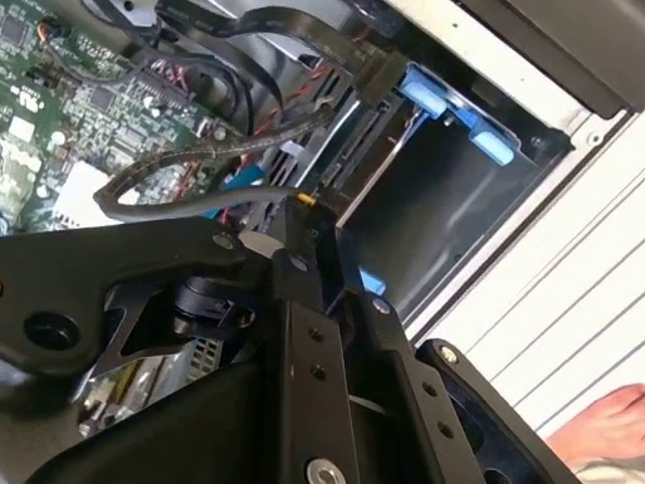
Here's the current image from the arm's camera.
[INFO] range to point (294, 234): 14.0 cm.
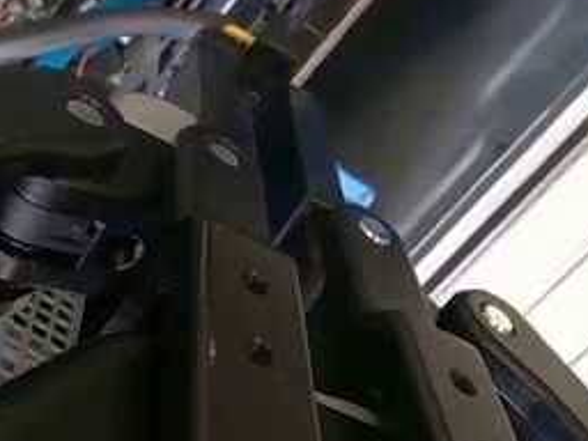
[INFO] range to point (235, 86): 14.7 cm.
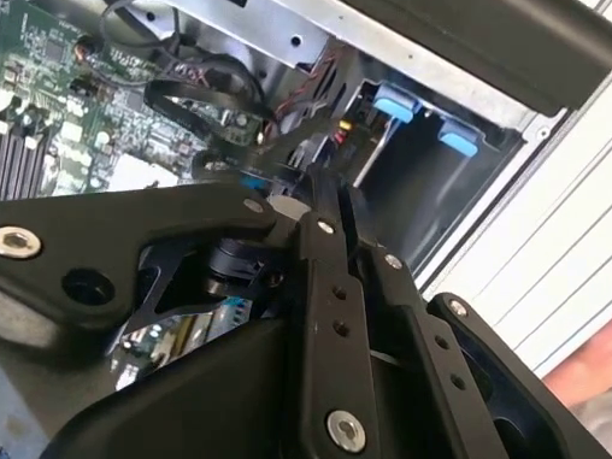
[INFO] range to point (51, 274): 6.9 cm.
